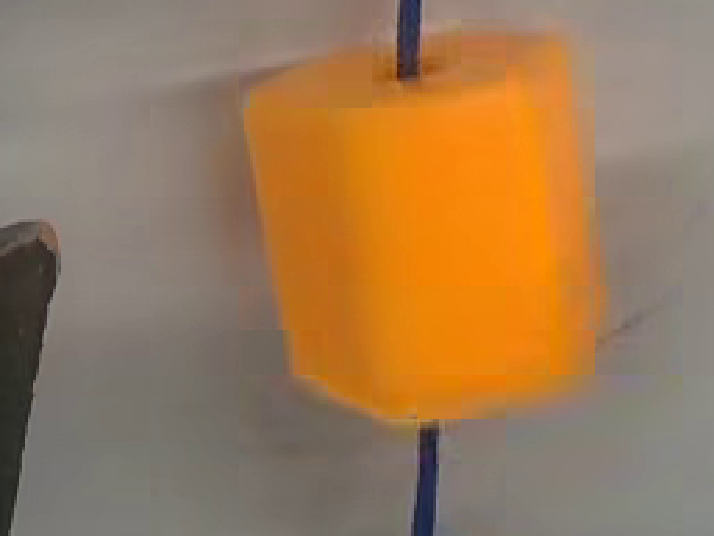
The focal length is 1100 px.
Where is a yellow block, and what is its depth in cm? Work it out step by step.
Pixel: (429, 201)
Edge pixels: (408, 82), (465, 414)
Size in pixels = sqrt((465 - 408)**2 + (414 - 82)**2) = 337 px
Real size ~ 3.1 cm
Distance from the camera = focal length * real size / size in pixels = 1100 * 3.1 / 337 = 10.1 cm
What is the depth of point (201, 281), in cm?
12.2
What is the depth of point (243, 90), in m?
0.118
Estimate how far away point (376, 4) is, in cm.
11.7
